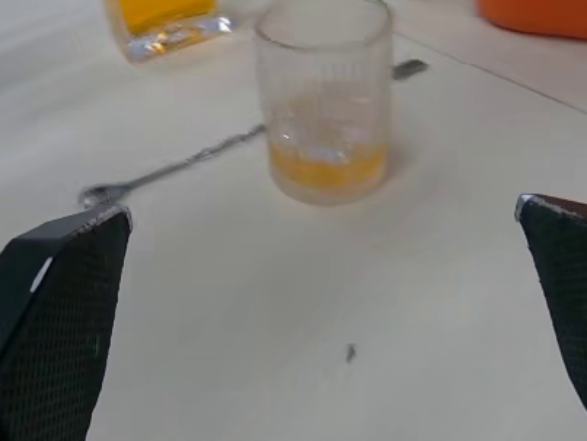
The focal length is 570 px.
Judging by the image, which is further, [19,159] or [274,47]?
[19,159]

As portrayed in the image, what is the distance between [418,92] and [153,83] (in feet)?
0.626

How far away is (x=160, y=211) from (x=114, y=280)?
0.225 meters

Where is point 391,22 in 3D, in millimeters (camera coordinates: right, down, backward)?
(45, -92, -261)

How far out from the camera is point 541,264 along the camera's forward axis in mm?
100

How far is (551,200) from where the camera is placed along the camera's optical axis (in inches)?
3.85

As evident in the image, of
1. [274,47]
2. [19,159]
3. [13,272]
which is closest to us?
[13,272]

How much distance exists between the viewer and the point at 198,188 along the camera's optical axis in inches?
12.87

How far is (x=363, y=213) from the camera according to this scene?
1.012 feet

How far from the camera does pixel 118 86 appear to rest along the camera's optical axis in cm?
41.2

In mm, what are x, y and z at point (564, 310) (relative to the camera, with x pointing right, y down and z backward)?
(42, 14, -92)

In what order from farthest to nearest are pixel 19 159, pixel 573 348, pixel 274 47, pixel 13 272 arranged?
1. pixel 19 159
2. pixel 274 47
3. pixel 573 348
4. pixel 13 272

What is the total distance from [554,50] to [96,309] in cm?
41.8

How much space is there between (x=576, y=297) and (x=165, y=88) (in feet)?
1.192

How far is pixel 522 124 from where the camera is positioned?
35.4 cm

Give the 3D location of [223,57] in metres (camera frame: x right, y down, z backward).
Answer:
(-0.054, -0.127, -0.436)

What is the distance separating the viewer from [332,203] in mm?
314

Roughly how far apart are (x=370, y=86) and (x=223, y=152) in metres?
0.114

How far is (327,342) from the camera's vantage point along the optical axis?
0.250 meters

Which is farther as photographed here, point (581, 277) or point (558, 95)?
point (558, 95)

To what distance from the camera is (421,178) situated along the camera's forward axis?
32.5 centimetres

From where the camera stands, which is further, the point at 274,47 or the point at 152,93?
the point at 152,93
